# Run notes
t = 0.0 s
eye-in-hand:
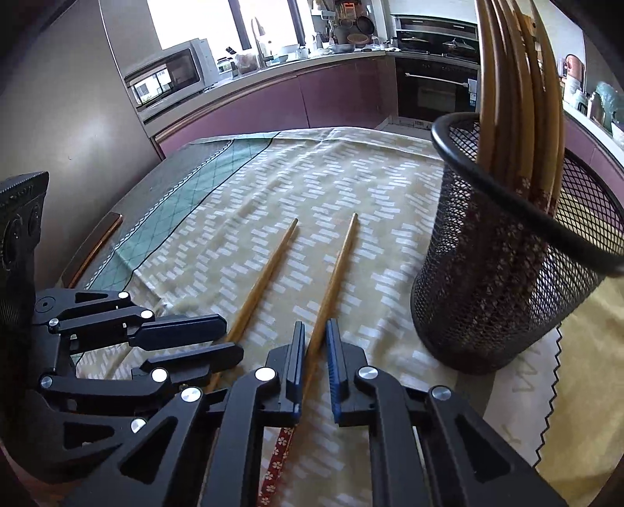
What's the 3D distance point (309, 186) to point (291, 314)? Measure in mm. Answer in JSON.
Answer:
{"value_mm": 130}
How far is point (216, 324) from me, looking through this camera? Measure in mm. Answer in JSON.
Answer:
{"value_mm": 129}
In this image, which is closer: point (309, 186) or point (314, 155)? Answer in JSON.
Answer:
{"value": "point (309, 186)"}
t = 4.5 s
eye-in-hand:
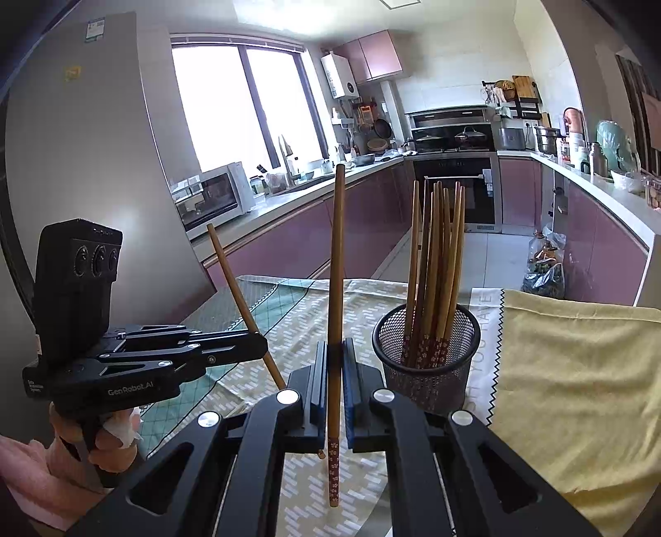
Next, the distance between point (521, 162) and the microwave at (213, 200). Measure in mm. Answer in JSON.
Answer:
{"value_mm": 2289}
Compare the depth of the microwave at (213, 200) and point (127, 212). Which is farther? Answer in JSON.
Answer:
{"value": "microwave at (213, 200)"}
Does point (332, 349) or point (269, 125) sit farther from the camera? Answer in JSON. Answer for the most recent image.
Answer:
{"value": "point (269, 125)"}
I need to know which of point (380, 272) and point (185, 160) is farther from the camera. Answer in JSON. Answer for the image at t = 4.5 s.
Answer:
{"value": "point (380, 272)"}
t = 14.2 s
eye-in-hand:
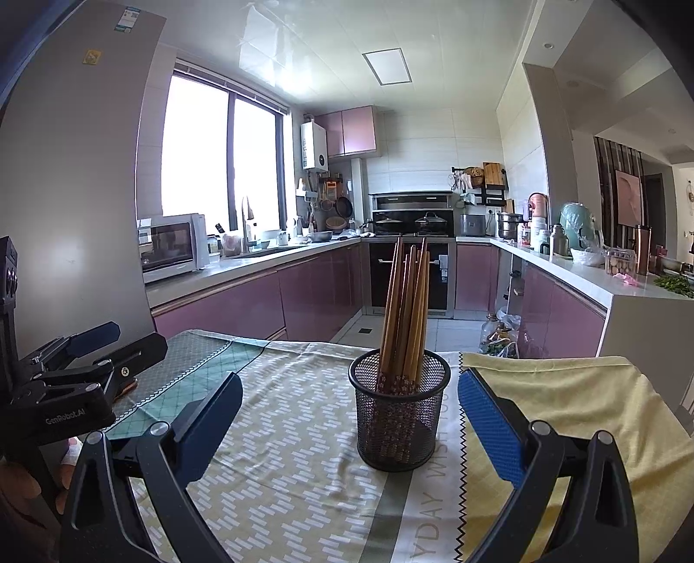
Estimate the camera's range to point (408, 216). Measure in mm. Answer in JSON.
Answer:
{"value_mm": 2600}
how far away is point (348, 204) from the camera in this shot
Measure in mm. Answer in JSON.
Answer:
{"value_mm": 2953}
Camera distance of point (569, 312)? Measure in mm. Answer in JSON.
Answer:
{"value_mm": 641}
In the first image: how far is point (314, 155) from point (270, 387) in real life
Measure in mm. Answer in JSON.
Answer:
{"value_mm": 247}
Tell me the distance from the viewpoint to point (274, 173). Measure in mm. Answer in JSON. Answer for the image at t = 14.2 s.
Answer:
{"value_mm": 2340}
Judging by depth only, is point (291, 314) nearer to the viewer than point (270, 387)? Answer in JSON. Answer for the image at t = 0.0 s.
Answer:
{"value": false}
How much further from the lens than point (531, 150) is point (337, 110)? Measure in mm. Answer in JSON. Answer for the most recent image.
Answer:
{"value_mm": 977}
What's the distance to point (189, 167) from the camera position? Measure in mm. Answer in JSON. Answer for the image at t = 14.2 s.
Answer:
{"value_mm": 1375}
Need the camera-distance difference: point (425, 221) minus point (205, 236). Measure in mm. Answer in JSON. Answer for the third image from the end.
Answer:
{"value_mm": -38}
